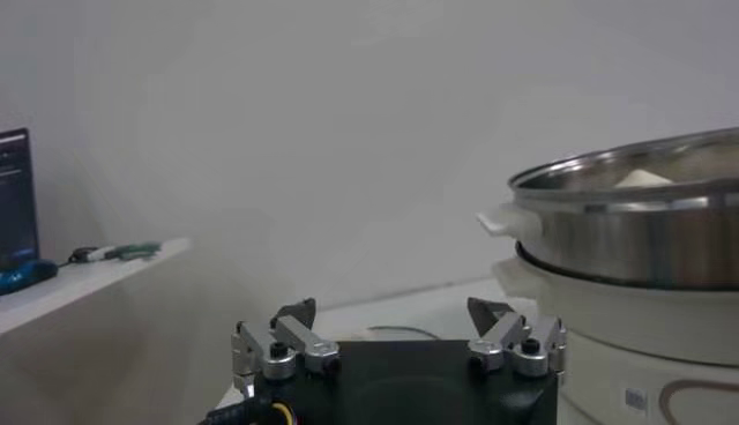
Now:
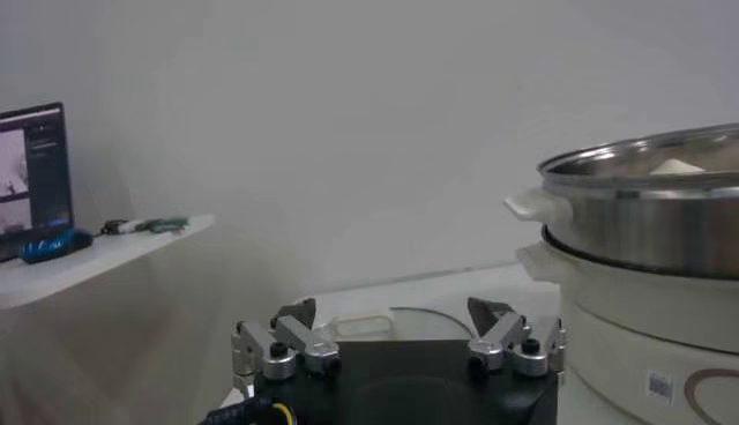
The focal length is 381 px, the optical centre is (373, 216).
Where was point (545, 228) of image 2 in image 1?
[519, 243]
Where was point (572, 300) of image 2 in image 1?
[547, 315]
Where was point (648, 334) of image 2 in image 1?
[621, 347]
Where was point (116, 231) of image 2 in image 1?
[84, 259]
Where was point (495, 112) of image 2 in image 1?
[469, 127]
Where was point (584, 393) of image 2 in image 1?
[565, 408]
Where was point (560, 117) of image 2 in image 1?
[532, 130]
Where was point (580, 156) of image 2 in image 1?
[550, 169]
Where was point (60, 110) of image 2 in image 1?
[25, 136]
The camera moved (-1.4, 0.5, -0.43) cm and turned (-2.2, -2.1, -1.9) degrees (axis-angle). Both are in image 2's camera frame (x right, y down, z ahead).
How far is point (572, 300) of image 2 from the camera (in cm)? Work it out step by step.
Match in image 1: (547, 315)
Lens distortion: small
Without the rotation = (547, 315) rotated by (2.2, 2.1, 1.9) degrees = (559, 307)
Disparity in x = 559 - 572 = -13 px
Pixels from centre = 559 - 373 = 186 px
Depth = (focal length · move right - pixels from centre · move ahead) / disparity = (381 · (-1.4) - 186 · (-0.43)) / (-13) = (-533.4 - (-79.98)) / (-13) = -453.42 / (-13) = 34.9 cm
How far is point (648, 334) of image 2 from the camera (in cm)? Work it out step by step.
Match in image 1: (621, 347)
Lens distortion: small
Without the rotation = (621, 347) rotated by (2.2, 2.1, 1.9) degrees = (634, 342)
Disparity in x = 634 - 648 = -14 px
Pixels from centre = 634 - 373 = 261 px
Depth = (focal length · move right - pixels from centre · move ahead) / disparity = (381 · (-1.4) - 261 · (-0.43)) / (-14) = (-533.4 - (-112.23)) / (-14) = -421.17 / (-14) = 30.1 cm
